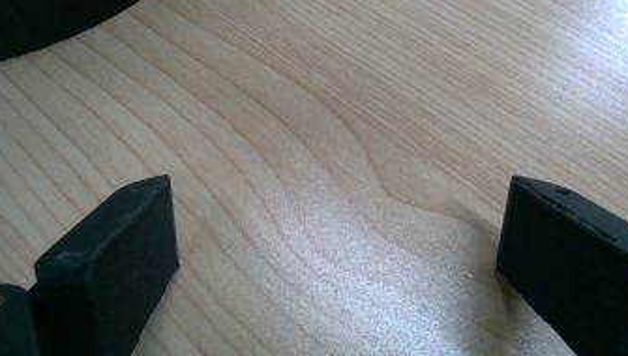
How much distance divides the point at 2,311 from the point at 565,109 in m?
0.146

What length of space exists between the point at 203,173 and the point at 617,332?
0.096 m

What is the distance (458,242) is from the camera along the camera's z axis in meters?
0.106

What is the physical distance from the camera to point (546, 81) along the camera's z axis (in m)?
0.132

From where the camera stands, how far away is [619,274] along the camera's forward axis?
2.44 inches

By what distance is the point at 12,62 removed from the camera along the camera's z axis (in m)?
0.131

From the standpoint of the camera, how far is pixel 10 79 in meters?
0.128

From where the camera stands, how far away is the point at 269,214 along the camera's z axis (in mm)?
109

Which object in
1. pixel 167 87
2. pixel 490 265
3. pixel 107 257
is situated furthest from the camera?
pixel 167 87

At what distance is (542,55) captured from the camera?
0.137m

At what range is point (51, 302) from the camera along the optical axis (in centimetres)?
6.0

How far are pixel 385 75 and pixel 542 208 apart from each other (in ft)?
0.228

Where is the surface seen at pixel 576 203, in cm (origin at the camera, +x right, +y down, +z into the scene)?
(4.8, 0.5, 7.6)

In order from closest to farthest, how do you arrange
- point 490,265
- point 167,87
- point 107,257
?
1. point 107,257
2. point 490,265
3. point 167,87

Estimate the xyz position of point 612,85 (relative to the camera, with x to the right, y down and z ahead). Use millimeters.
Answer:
(95, -30, 132)

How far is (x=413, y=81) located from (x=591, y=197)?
60 mm

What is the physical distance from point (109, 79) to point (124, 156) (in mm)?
31

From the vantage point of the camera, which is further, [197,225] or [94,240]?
[197,225]

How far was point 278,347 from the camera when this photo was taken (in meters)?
0.093

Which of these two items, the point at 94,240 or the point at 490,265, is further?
the point at 490,265

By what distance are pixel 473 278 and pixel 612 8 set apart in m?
0.119

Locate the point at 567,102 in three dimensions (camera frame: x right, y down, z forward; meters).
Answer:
(0.079, -0.024, 0.128)

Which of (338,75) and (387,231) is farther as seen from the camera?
(338,75)
